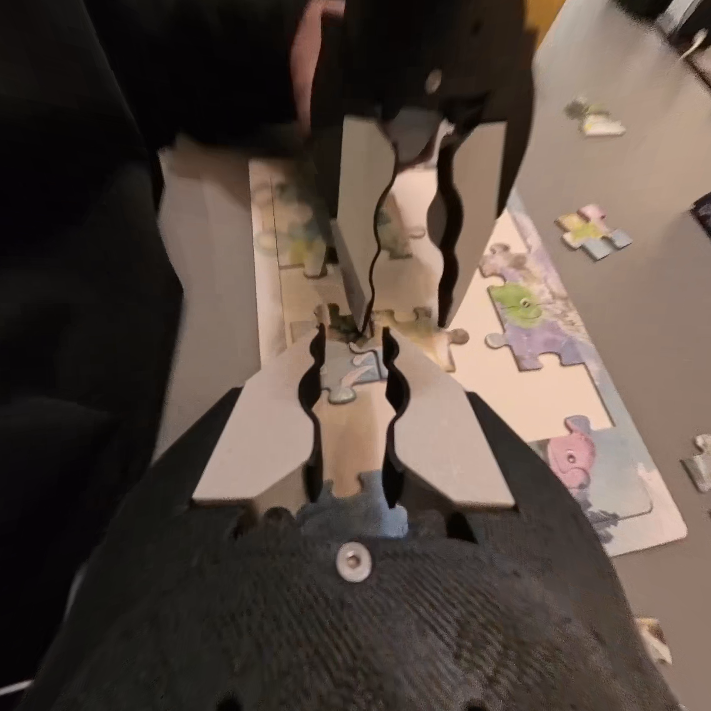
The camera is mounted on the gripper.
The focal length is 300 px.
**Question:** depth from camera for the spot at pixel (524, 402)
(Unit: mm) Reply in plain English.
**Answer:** The range from the camera to the spot at pixel (524, 402) is 181 mm.

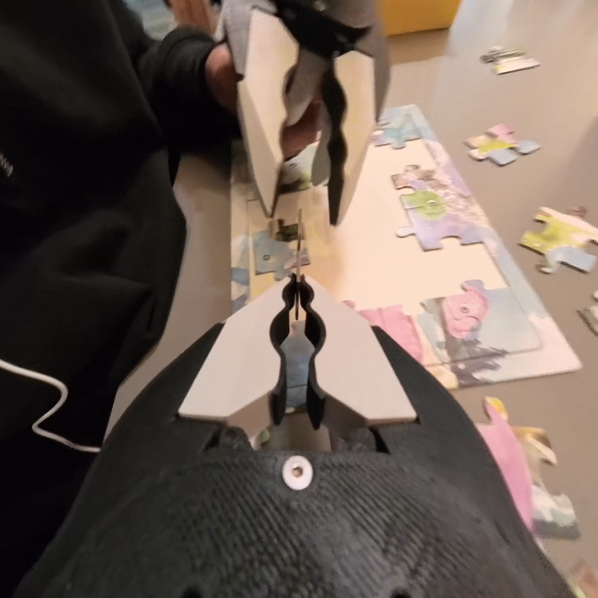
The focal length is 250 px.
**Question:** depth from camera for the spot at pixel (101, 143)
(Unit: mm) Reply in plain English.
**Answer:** The range from the camera to the spot at pixel (101, 143) is 194 mm.

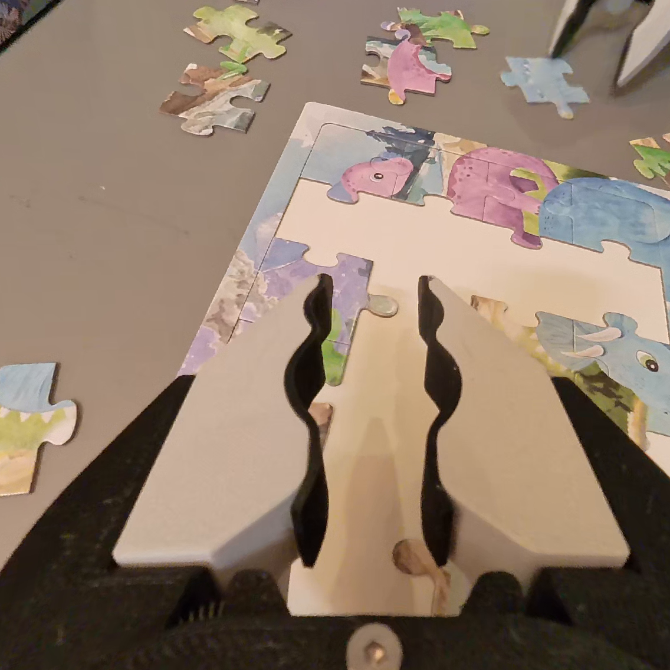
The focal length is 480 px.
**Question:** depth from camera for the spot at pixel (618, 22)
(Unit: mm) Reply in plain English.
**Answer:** The range from the camera to the spot at pixel (618, 22) is 340 mm.

